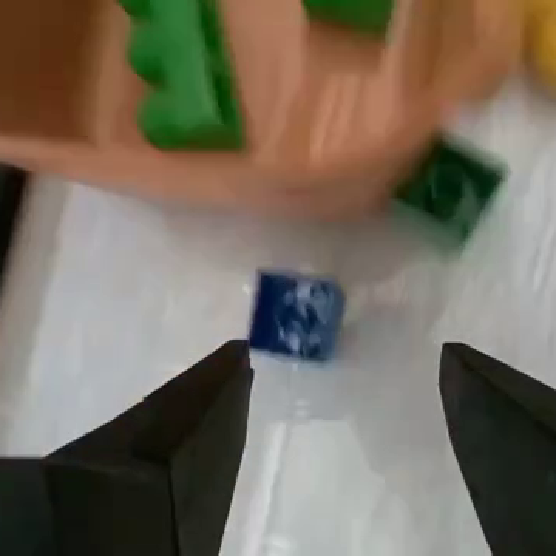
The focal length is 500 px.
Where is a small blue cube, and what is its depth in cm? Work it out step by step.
Location: (297, 315)
Endpoints: (290, 358), (303, 275)
Apparent size = sqrt((303 - 290)^2 + (358 - 275)^2) = 84 px
True size: about 3.3 cm
Distance from the camera = focal length * true size / apparent size = 500 * 3.3 / 84 = 19.6 cm
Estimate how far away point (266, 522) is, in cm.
21.9
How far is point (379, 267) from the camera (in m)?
0.218
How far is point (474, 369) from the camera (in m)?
0.088
